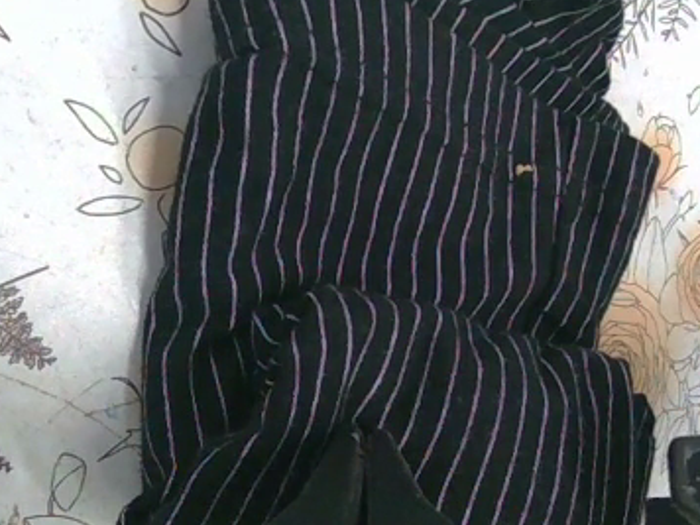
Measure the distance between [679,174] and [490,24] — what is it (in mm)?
81

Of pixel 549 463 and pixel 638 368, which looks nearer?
pixel 549 463

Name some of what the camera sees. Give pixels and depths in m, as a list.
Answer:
- cloth (406, 252): 0.164 m

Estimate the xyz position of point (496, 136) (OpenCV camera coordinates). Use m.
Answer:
(0.030, -0.026, 0.177)

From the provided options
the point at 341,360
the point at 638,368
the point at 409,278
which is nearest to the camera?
the point at 341,360

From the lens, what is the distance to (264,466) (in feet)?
0.453

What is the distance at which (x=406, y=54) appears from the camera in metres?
0.166

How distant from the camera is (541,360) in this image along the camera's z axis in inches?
6.47

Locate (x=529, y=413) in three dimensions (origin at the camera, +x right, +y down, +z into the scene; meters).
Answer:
(0.034, 0.029, 0.157)

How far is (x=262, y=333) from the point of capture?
14.8 cm

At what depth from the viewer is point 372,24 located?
0.162 metres

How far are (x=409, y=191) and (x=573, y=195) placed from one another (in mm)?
43

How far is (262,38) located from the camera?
154 millimetres

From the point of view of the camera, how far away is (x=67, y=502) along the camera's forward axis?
0.482 ft

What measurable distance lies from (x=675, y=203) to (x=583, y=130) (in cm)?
5.4

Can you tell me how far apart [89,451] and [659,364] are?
0.151 meters

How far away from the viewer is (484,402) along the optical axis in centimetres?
15.3

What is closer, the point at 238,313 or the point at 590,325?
the point at 238,313
